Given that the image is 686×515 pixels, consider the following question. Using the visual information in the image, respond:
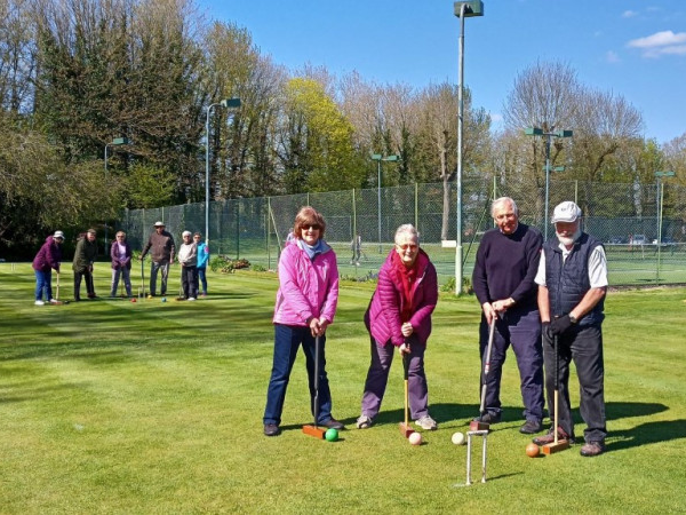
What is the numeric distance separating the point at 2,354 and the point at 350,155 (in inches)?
2161

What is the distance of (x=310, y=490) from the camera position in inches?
208

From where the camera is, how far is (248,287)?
23.7m

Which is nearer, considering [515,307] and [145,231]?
[515,307]

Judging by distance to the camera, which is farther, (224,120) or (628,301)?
(224,120)

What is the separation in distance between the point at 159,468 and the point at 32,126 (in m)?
45.5

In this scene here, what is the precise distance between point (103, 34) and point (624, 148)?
114 ft

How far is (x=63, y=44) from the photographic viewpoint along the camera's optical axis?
166ft

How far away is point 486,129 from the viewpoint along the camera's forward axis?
210 feet

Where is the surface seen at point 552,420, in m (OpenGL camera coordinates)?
(1.54, -1.19, -6.27)

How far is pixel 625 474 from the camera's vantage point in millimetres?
5534

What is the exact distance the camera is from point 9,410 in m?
7.61

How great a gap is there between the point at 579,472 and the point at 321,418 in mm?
2086

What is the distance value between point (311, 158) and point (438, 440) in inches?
2257

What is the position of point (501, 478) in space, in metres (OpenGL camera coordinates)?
(1.02, -1.42, -5.49)

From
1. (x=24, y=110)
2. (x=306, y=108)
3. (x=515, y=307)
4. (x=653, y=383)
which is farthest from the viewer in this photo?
(x=306, y=108)

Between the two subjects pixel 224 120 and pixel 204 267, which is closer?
pixel 204 267

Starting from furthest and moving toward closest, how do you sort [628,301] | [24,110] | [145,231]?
[24,110] → [145,231] → [628,301]

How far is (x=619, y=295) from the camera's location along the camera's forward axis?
65.4 feet

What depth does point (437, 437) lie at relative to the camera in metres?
6.55

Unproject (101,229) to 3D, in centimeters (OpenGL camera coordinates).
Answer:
(-1261, 146, -4492)

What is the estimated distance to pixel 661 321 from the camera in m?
14.7

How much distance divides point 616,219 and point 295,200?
1078 cm
